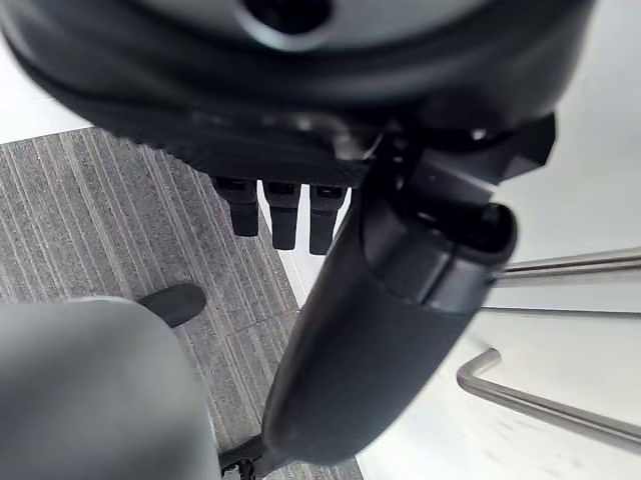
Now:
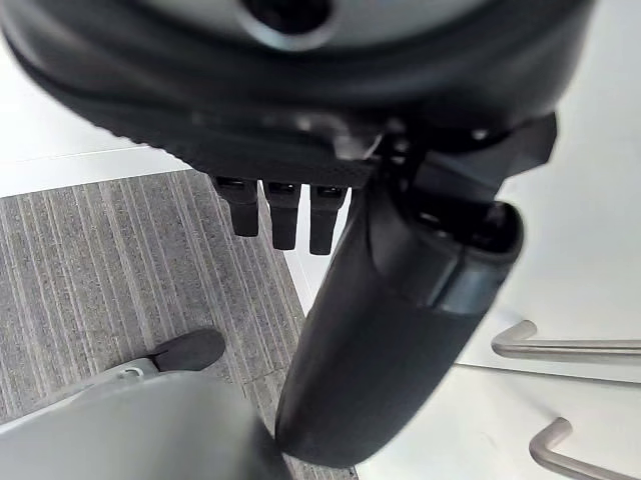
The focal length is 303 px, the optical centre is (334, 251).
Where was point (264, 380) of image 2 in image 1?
[247, 332]
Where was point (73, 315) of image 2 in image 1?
[49, 272]
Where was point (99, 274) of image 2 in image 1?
[70, 230]
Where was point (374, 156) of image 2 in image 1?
on the gripper
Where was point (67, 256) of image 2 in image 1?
[35, 213]
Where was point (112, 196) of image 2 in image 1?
[75, 148]
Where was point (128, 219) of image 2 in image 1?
[94, 172]
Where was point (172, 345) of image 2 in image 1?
[152, 299]
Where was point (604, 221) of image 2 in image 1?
hidden
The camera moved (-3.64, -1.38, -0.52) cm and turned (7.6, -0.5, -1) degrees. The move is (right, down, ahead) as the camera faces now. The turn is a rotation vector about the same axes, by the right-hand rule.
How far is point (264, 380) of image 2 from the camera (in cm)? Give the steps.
Same point in image 1: (247, 332)
Lens distortion: small
Corrected for the turn = (247, 332) rotated by (-7.6, 0.5, 1) degrees = (244, 375)
Shift in x = 244 - 264 = -20 px
Pixels from centre = 244 - 334 = -90 px
Depth = (focal length × move right - pixels from centre × move ahead) / shift = (303 × (-3.64) - (-90) × (-0.52)) / (-20) = (-1102.92 - 46.8) / (-20) = -1149.72 / (-20) = 57.5 cm
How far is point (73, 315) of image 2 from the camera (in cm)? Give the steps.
Same point in image 1: (49, 272)
Lens distortion: small
Corrected for the turn = (49, 272) rotated by (-7.6, 0.5, 1) degrees = (48, 308)
Shift in x = 48 - 73 = -25 px
Pixels from centre = 48 - 334 = -286 px
Depth = (focal length × move right - pixels from centre × move ahead) / shift = (303 × (-3.64) - (-286) × (-0.52)) / (-25) = (-1102.92 - 148.72) / (-25) = -1251.64 / (-25) = 50.1 cm
